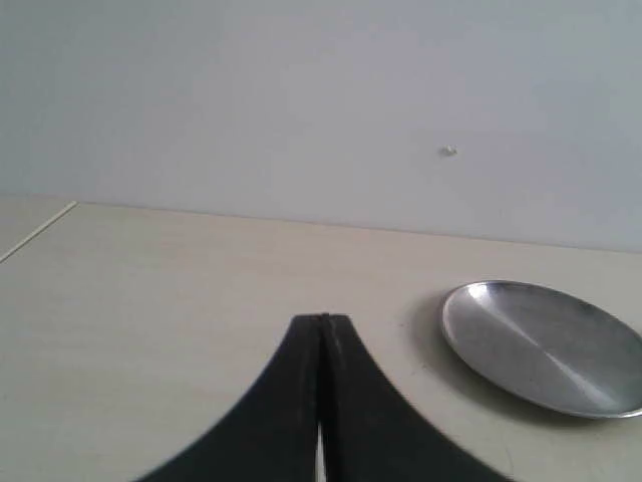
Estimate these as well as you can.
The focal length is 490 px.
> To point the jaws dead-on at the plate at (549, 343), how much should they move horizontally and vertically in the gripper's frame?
22.4 centimetres right, 21.4 centimetres down.
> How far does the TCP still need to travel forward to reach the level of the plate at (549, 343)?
31.3 centimetres.
